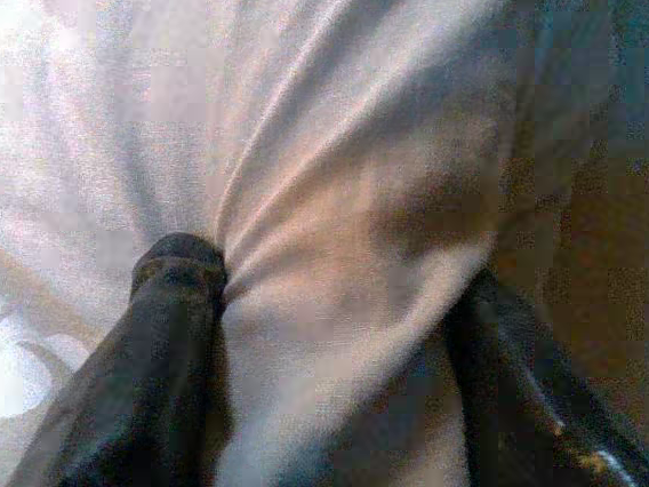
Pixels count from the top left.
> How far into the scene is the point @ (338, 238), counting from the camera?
Looks like 0.076 m.
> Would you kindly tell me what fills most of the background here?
Wrinkled, light-coloured cloth
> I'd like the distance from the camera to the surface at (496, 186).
Maybe 0.079 m.
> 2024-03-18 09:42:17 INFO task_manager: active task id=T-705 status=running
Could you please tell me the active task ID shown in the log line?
The active task ID is T-705.
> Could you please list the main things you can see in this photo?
Pale creased fabric and two dark gripper fingers
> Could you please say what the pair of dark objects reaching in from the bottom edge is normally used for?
Gripping and holding things
